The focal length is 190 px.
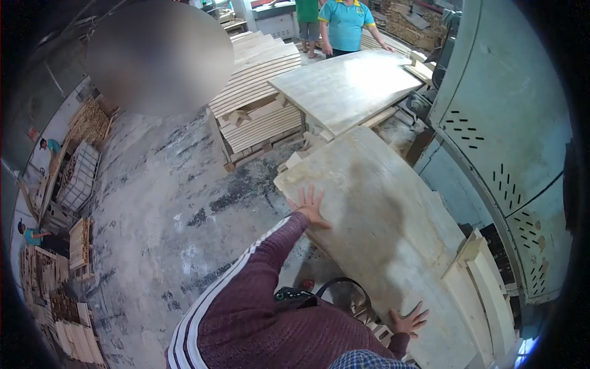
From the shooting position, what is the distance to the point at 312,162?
0.715 m

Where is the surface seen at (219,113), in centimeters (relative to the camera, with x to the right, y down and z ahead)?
(-50.1, -52.2, 122.2)

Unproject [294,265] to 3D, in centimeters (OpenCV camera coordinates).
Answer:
(4.1, 56.0, 126.8)

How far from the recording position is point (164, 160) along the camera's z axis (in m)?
1.963

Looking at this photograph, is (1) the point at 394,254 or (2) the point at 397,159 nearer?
(1) the point at 394,254

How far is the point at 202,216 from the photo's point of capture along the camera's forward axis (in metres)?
1.554

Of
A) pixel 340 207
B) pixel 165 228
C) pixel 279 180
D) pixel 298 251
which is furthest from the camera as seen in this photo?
pixel 165 228

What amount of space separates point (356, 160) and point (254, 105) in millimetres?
1020

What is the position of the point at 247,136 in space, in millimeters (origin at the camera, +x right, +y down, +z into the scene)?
(-349, -419, 1513)

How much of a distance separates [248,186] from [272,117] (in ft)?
2.041

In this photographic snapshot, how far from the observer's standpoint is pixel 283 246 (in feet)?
1.262

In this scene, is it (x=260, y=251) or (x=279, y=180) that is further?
(x=279, y=180)

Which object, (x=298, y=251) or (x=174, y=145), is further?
(x=174, y=145)

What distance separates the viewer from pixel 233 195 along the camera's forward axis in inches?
63.76

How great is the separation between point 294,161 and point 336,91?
17.08 inches

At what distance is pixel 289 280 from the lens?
1.214m

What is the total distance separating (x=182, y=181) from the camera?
1.740 metres

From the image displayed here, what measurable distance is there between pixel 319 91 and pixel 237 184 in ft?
3.623

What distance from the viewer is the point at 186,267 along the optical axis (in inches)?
53.06

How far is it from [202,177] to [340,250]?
158.4 centimetres

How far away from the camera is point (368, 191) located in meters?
0.637

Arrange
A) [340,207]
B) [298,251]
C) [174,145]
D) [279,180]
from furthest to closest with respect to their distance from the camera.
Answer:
[174,145] > [298,251] > [279,180] > [340,207]

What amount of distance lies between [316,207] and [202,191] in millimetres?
1408
